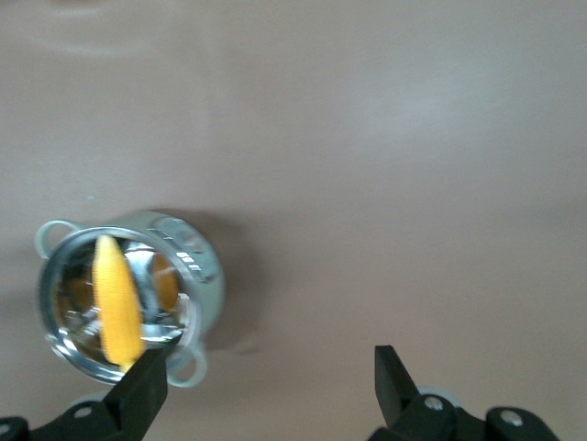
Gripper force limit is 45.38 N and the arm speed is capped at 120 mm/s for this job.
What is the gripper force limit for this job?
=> The gripper force limit is 45.38 N.
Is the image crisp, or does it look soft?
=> It looks rather soft and slightly blurred.
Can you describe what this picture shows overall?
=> A small metal pot with two pale handles sits on a plain, light brownish surface, with a yellow ear of corn in it. Dark gripper fingers reach in from the bottom edge, one of them close to the pot. The rest of the surface is mostly empty.
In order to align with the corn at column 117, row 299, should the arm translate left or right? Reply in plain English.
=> To line up with the corn at column 117, row 299, the gripper must shift left.
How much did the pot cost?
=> The photo doesn't show the pot's price, so I can't tell.
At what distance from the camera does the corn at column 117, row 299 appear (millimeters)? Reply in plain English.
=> Along the camera's viewing axis, the corn at column 117, row 299 is 474 millimeters out.
